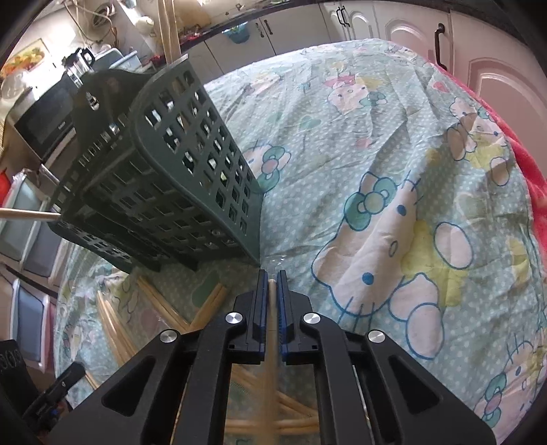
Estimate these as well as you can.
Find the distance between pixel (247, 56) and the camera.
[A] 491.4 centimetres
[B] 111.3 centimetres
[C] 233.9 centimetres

[B] 111.3 centimetres

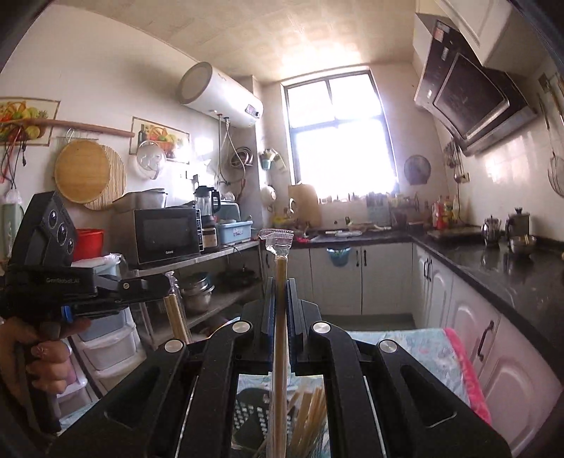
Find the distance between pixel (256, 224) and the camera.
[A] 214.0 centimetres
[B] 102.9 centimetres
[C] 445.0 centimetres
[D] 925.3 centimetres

[A] 214.0 centimetres

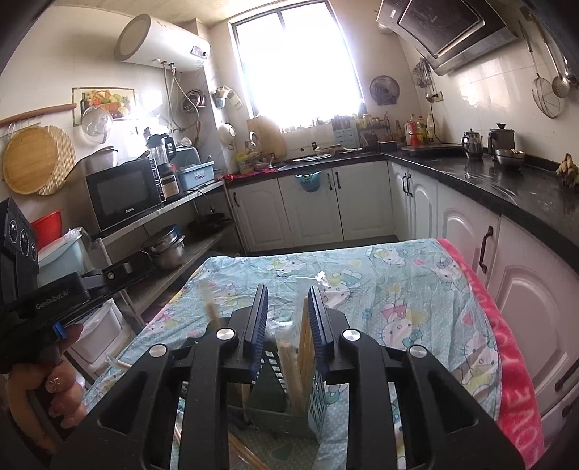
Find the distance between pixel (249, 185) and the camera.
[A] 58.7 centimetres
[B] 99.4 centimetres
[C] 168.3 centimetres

[C] 168.3 centimetres

